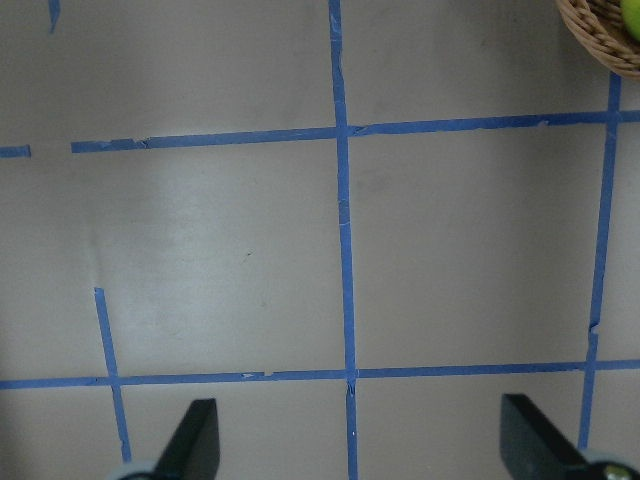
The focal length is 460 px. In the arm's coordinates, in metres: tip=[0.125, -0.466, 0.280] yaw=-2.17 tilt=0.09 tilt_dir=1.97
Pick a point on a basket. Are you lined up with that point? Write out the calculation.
Basket: at (594, 20)
Spot straight below the gripper: (350, 251)
Gap right in the picture: about 0.170 m
Gap up in the picture: about 0.179 m
Picture right, in the arm's axes = (cos(yaw), sin(yaw)) = (cos(-2.17), sin(-2.17)) = (-0.564, -0.826)
Picture up, in the arm's axes = (-sin(yaw), cos(yaw)) = (0.826, -0.564)
Move = gap right * picture right + gap up * picture up = 0.170 * (-0.564, -0.826) + 0.179 * (0.826, -0.564) = (0.052, -0.241) m
Target = tip + move = (0.125, -0.466) + (0.052, -0.241) = (0.177, -0.707) m
Distance to move = sqrt(0.052^2 + (-0.241)^2) = 0.247 m
Lined up (within 0.02 m)? 0.247 >= 0.02, so no
